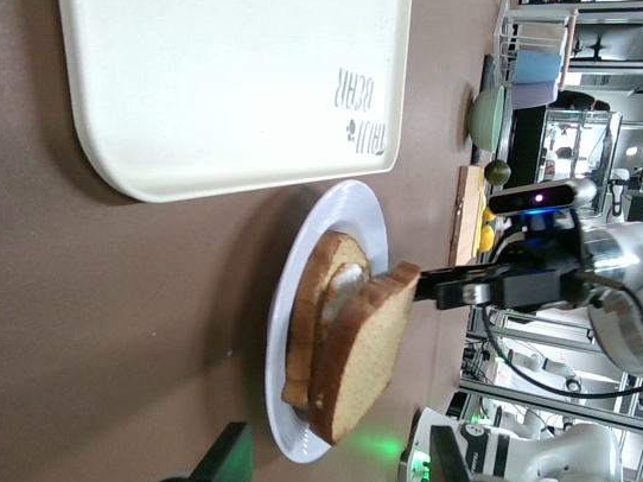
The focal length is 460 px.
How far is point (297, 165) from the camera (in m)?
0.322
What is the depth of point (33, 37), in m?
0.151
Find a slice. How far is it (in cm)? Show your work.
Location: (358, 355)
Opposite edges: (329, 443), (384, 278)
Size in pixels = √((384 - 329)² + (443 - 278)²) = 174 px
True size ≈ 11.7 cm
Depth = focal length × true size / size in pixels = 460 × 11.7 / 174 = 30.9 cm
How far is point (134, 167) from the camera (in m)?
0.192
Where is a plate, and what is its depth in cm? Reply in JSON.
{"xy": [348, 209], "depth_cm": 35.1}
